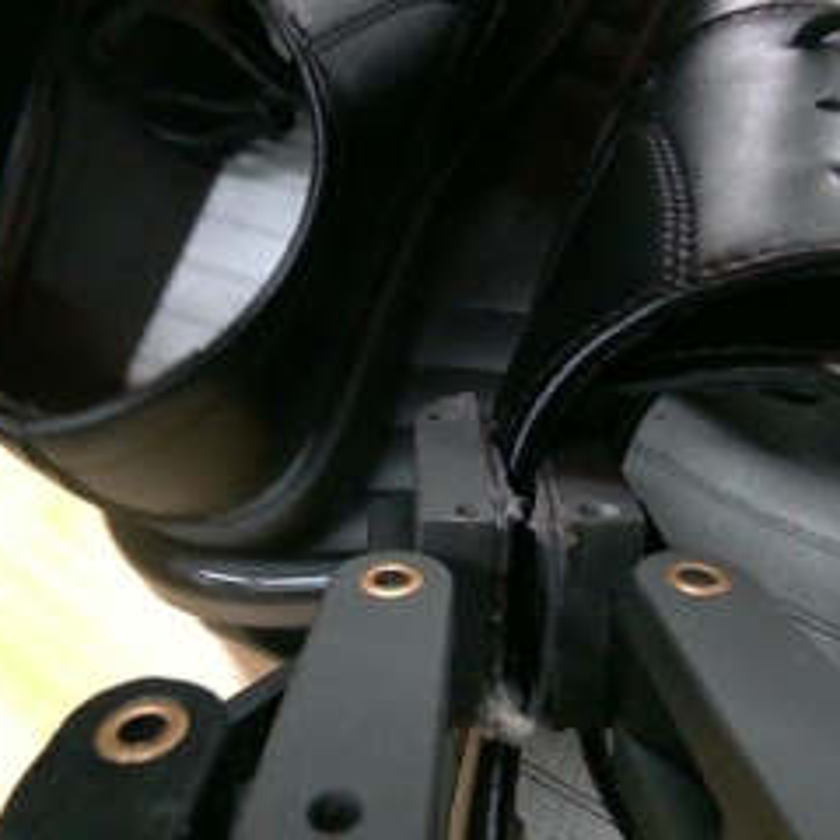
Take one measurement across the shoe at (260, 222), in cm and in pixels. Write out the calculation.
Real span ≈ 10.2 cm
Edge pixels: (27, 117), (422, 296)
Apparent span = sqrt((422 - 27)^2 + (296 - 117)^2) = 434 px
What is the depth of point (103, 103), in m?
0.18
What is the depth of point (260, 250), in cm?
20.9
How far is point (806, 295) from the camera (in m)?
0.09
